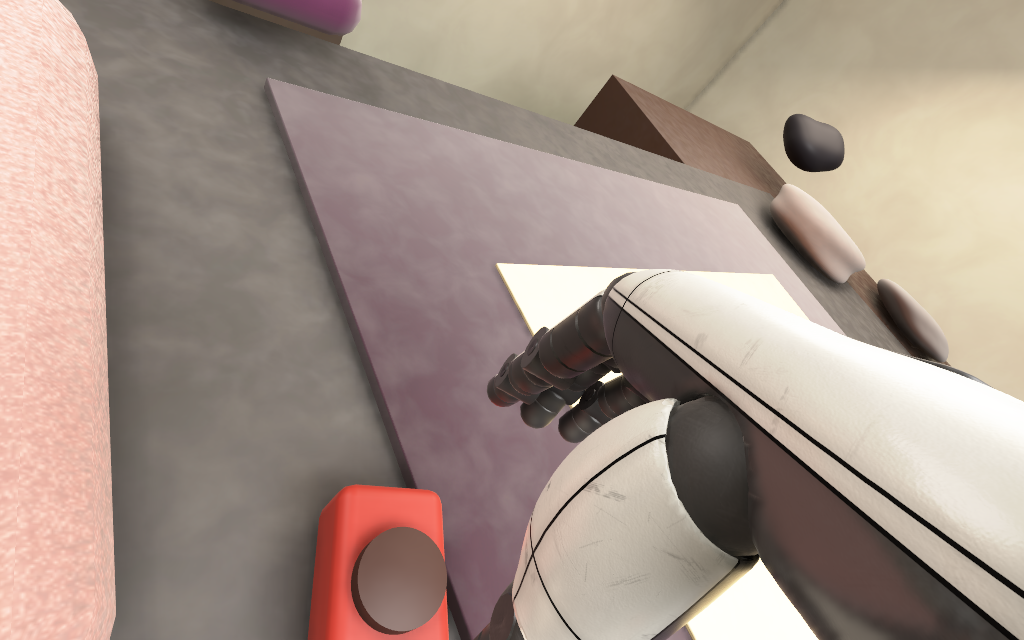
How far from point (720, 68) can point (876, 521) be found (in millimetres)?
4089

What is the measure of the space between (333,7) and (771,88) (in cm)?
342.6

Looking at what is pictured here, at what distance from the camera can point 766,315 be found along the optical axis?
108 millimetres

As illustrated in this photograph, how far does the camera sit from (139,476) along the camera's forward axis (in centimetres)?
32.7

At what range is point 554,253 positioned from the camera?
2.511ft

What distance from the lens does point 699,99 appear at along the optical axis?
360.1 centimetres

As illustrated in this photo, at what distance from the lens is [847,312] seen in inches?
64.94

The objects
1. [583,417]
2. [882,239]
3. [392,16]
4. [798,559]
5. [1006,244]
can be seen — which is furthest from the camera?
[882,239]

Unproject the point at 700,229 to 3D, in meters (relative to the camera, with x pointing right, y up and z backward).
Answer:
(0.472, 0.227, -1.238)

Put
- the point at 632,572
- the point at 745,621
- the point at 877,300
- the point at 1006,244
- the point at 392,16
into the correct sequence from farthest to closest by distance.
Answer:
the point at 1006,244 → the point at 392,16 → the point at 877,300 → the point at 745,621 → the point at 632,572

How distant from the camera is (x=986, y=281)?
255.2cm

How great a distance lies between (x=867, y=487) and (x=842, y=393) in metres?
0.02

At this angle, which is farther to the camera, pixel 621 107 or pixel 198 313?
pixel 621 107

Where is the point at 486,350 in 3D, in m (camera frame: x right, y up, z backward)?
(-0.029, -0.034, -0.554)

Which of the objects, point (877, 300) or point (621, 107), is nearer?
point (621, 107)

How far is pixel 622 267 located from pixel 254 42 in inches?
25.58

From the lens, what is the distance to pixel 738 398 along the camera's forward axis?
0.10m

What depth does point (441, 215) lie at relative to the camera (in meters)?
0.66

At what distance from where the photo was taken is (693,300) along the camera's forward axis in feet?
0.41

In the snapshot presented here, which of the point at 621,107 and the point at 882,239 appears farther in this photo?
the point at 882,239

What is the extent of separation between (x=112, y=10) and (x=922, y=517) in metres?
0.81

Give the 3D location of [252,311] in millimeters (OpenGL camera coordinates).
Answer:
(-232, 8, -443)

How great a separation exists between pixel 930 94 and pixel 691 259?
2.69 m
